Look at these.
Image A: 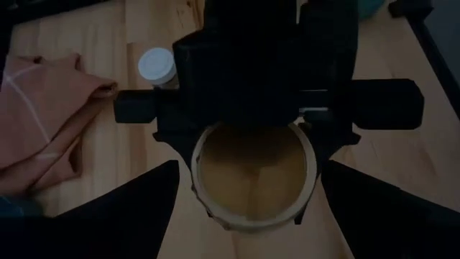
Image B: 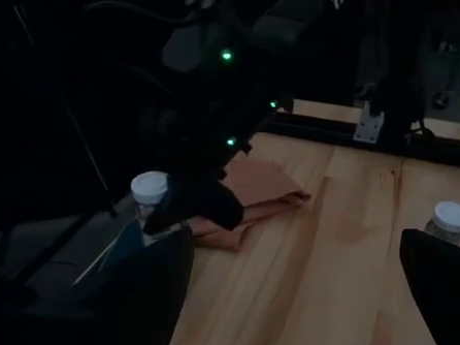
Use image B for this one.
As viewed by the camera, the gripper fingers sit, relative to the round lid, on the left.
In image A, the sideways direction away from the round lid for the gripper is right.
